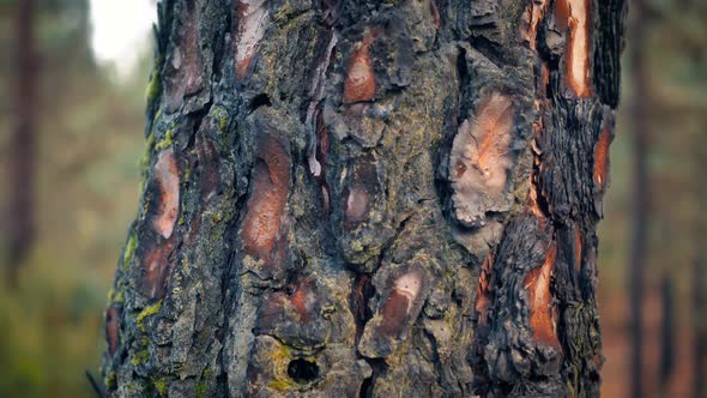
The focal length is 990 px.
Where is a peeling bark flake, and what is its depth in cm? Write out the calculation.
Position in the image: (482, 158)
Opposite edges: (466, 224), (497, 92)
Apparent size = sqrt((497 - 466)**2 + (224 - 92)**2) = 136 px
Actual size ~ 9.0 cm
Distance = focal length * actual size / apparent size = 990 * 9.0 / 136 = 65.5 cm
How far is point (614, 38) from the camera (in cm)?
73.0
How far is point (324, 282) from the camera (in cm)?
64.5
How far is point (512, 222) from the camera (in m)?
0.666
